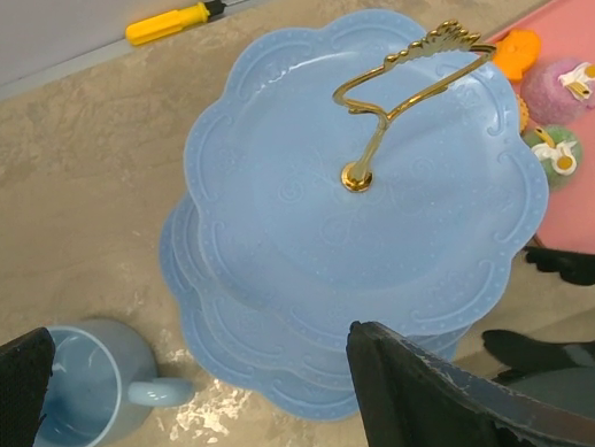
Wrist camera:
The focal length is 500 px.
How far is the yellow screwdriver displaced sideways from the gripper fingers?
Left 42 mm

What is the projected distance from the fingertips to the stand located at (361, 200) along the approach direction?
90 mm

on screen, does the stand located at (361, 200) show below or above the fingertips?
Above

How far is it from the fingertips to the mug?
301 mm

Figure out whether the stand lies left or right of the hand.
Right

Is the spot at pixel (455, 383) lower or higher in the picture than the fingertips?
Lower

